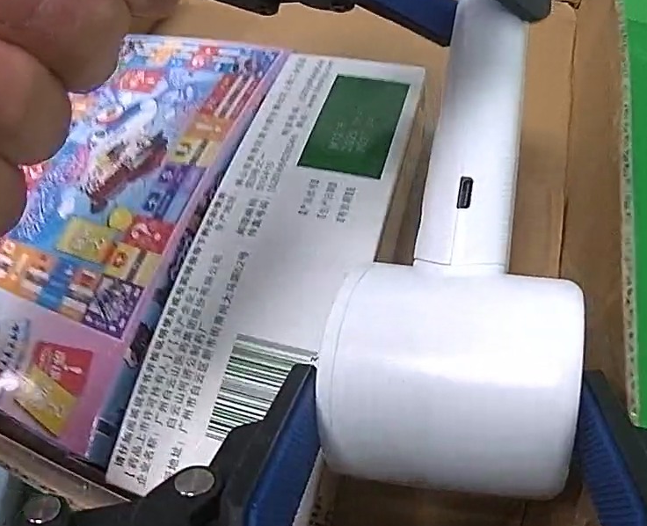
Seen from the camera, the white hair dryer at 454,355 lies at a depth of 113 mm.
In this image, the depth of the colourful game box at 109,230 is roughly 182 mm.
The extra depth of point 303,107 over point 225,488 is 118 mm.
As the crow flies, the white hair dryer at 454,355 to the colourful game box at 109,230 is 129 mm.
